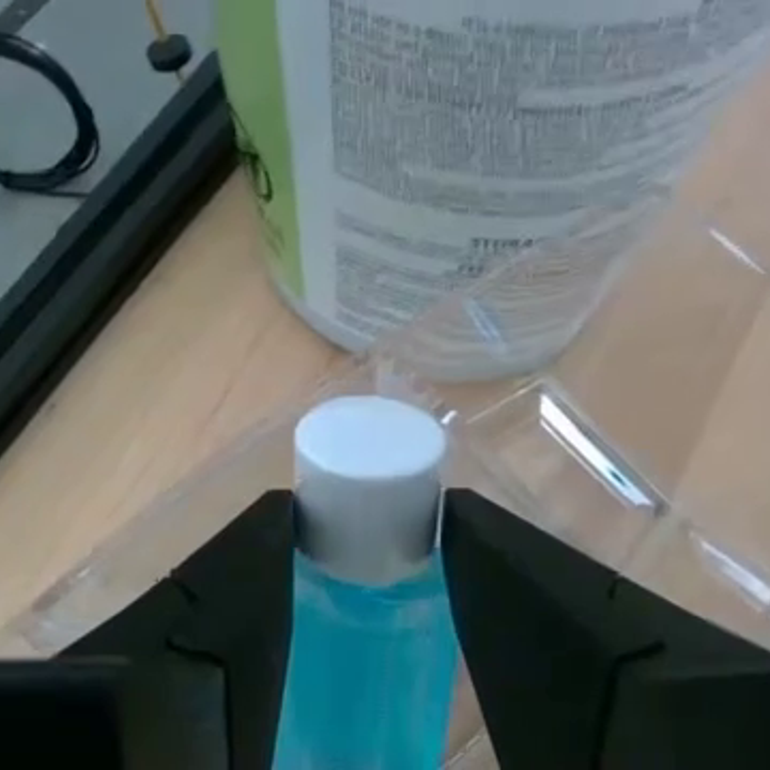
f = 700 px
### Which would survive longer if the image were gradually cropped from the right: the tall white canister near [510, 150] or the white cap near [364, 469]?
the white cap

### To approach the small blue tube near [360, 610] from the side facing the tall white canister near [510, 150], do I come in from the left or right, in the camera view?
right

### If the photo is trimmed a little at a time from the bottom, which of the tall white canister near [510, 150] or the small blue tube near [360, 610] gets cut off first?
the small blue tube

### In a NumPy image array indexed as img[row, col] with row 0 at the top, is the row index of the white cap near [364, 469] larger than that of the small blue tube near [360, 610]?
no

